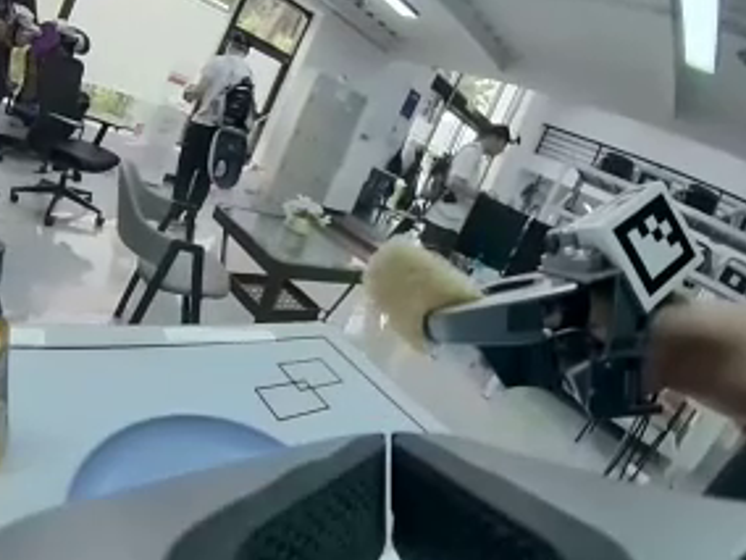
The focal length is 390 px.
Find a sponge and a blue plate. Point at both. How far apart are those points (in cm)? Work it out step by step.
Sponge: pixel (408, 282), depth ≈ 27.8 cm
Blue plate: pixel (174, 445), depth ≈ 36.0 cm
Difference across the image ≈ 29.9 cm
Depth difference = 36.0 − 27.8 = 8.2 cm
Distance = √(difference across the image² + depth difference²) = √(29.9² + 8.2²) = 31.0 cm
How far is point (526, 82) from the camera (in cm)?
391.7
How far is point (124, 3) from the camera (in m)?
3.15
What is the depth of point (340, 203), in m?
5.12
